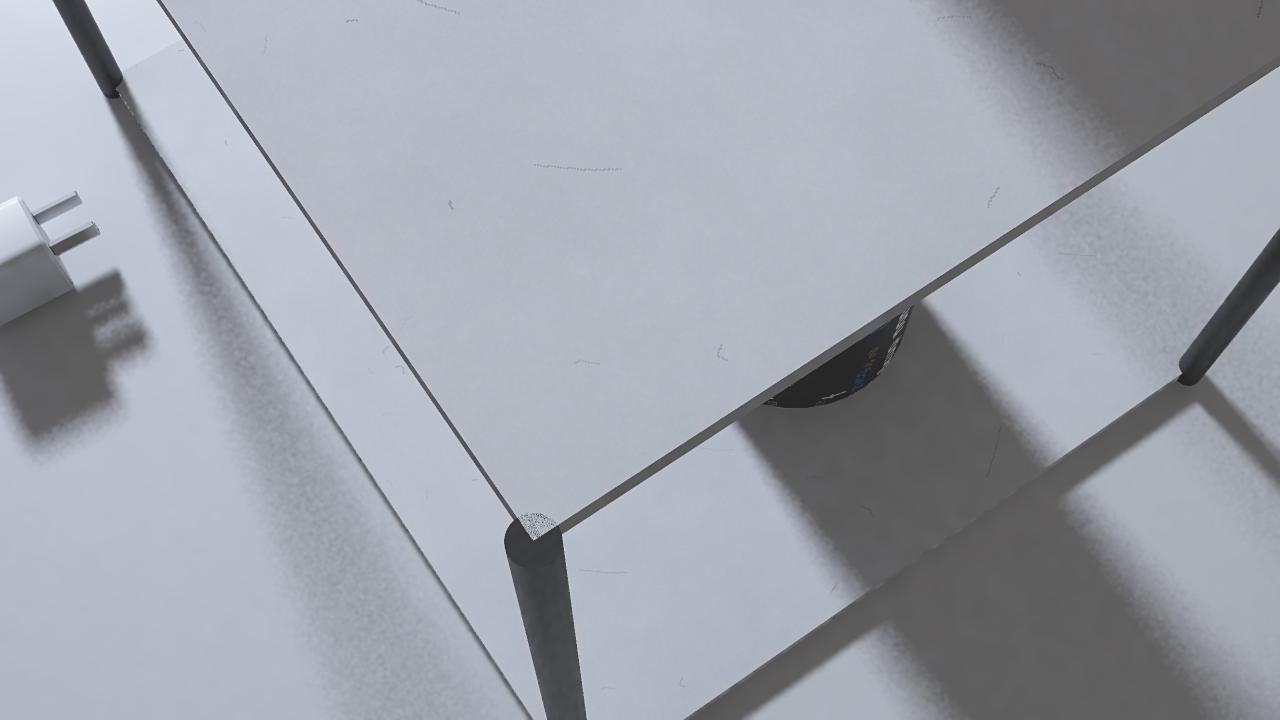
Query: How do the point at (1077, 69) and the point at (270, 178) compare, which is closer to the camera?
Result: the point at (1077, 69)
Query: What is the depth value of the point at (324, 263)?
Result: 21.7 inches
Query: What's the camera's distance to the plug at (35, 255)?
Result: 20.7 inches
